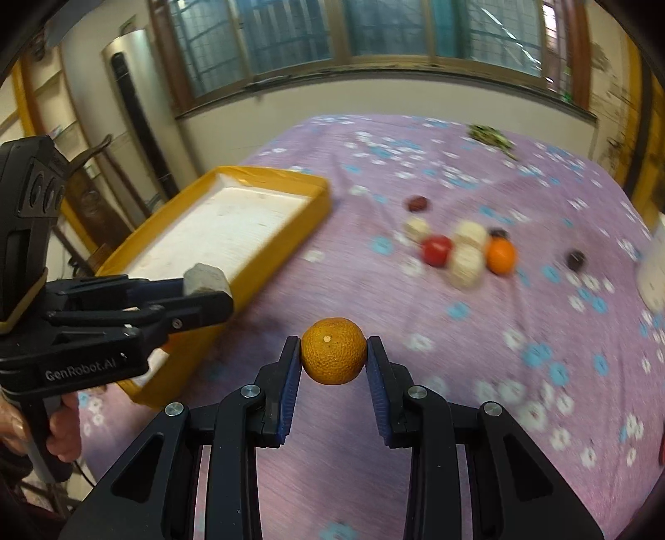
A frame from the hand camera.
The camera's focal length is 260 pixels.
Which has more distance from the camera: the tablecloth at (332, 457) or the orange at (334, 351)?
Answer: The tablecloth
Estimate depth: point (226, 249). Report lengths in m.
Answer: 0.295 metres
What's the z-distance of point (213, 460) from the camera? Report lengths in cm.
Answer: 4.8 centimetres
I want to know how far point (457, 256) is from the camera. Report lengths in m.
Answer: 0.201 metres
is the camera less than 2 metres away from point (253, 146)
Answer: Yes
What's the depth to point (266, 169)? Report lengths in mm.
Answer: 339 millimetres
